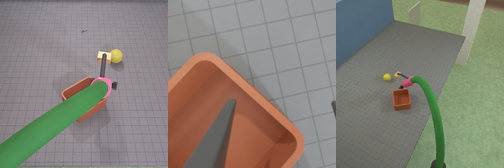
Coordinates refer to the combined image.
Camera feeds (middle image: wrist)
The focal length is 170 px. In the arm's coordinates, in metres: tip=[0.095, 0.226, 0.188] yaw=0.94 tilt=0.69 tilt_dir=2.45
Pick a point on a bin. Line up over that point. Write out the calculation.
Bin: at (195, 112)
Where the gripper would land if it went straight down: (272, 95)
Offset right in the picture ≈ -0.094 m
Offset up in the picture ≈ -0.023 m
Picture right, in the arm's axes = (cos(yaw), sin(yaw)) = (cos(0.94), sin(0.94)) = (0.590, 0.808)
Picture up, in the arm's axes = (-sin(yaw), cos(yaw)) = (-0.808, 0.590)
Move = offset right × picture right + offset up × picture up = -0.094 × (0.590, 0.808) + (-0.023) × (-0.808, 0.590) = (-0.037, -0.090) m
Target = tip + move = (0.095, 0.226) + (-0.037, -0.090) = (0.058, 0.136) m
Length of the move = √((-0.037)² + (-0.090)²) = 0.097 m
Lined up before the move (within 0.02 m)? 0.097 ≥ 0.02, so no
